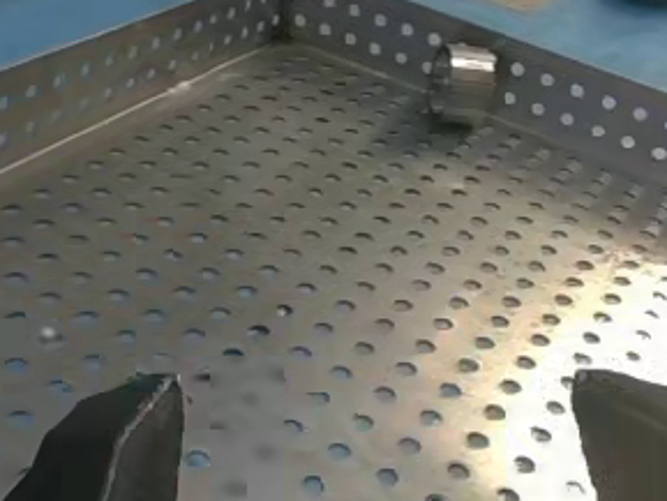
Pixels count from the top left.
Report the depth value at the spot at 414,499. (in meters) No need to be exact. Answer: About 0.23 m from the camera.
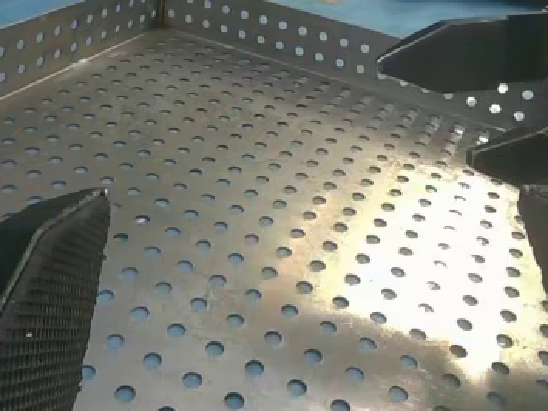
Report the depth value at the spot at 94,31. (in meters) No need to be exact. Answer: About 0.37 m from the camera.
